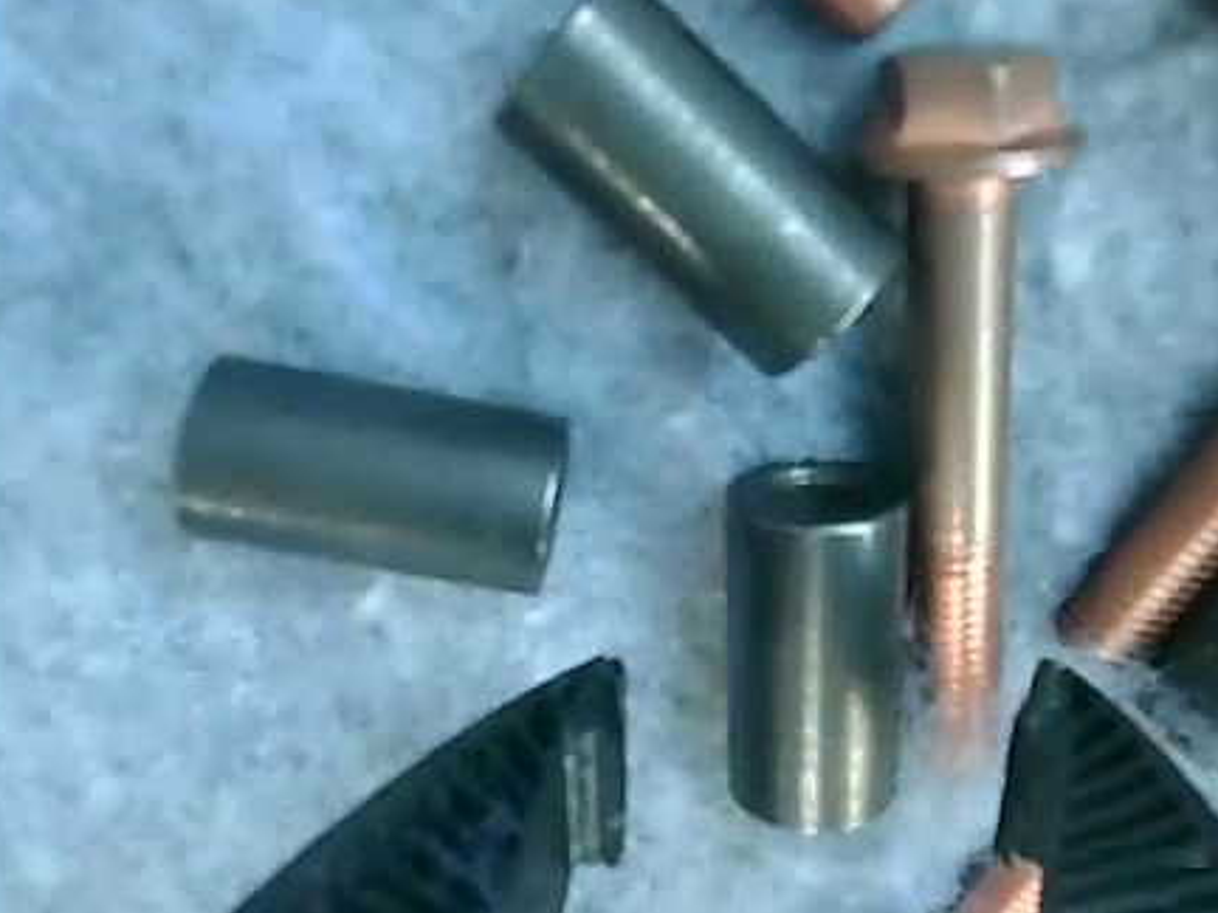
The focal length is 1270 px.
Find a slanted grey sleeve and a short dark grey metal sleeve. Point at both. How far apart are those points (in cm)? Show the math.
Slanted grey sleeve: pixel (700, 164), depth ≈ 10.6 cm
Short dark grey metal sleeve: pixel (816, 641), depth ≈ 12.1 cm
Difference across the image ≈ 4.3 cm
Depth difference = 12.1 - 10.6 = 1.5 cm
Distance = sqrt(difference across the image^2 + depth difference^2) = sqrt(4.3^2 + 1.5^2) = 4.6 cm
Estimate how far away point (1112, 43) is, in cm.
11.6
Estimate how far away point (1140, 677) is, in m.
0.136
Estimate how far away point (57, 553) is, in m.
0.133
